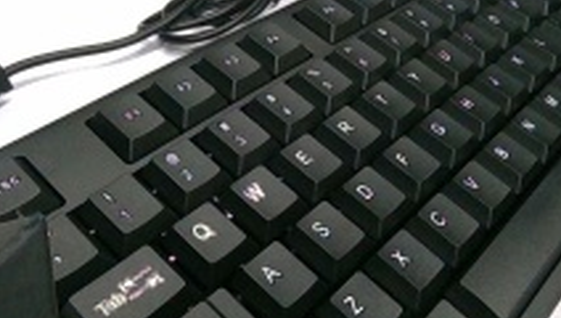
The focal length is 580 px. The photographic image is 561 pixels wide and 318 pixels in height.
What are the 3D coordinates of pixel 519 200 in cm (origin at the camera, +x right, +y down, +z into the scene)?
(7.2, 1.3, 17.3)

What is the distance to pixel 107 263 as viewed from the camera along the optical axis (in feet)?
0.428

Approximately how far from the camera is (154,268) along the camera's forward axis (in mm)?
129

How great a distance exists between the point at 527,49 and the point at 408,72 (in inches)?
2.24

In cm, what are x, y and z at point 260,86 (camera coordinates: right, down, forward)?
(-0.6, -2.2, 18.2)

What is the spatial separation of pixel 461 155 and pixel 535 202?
26mm

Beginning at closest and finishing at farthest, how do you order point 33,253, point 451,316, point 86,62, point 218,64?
point 33,253 → point 451,316 → point 218,64 → point 86,62

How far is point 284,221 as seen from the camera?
0.483 feet

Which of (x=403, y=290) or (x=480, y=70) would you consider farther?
(x=480, y=70)

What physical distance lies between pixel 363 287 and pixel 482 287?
1.27 inches

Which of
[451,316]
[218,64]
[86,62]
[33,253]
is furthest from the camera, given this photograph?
[86,62]

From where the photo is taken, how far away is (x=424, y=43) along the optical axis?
0.210 m

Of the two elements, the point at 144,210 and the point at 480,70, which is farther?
the point at 480,70

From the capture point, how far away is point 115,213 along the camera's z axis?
136 millimetres

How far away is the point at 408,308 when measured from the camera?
139 mm

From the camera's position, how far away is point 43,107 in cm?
18.3

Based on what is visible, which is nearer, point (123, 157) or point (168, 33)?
point (123, 157)

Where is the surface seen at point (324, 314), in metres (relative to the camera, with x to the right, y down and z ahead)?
(0.010, 0.036, 0.133)

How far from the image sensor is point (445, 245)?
0.494 ft

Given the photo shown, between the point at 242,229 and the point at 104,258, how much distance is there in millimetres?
35

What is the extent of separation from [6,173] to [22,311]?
0.073 meters

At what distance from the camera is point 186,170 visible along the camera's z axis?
149mm

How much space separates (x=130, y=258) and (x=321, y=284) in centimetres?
4.5
